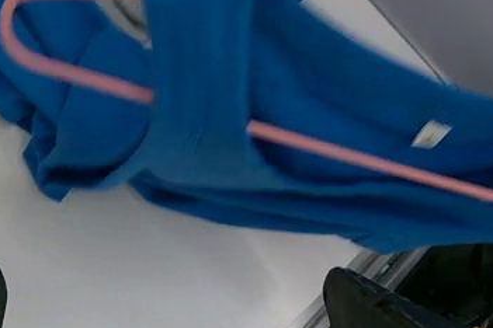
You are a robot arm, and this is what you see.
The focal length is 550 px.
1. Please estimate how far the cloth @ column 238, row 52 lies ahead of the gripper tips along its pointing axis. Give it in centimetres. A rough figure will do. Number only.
11
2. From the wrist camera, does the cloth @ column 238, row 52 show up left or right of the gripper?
right
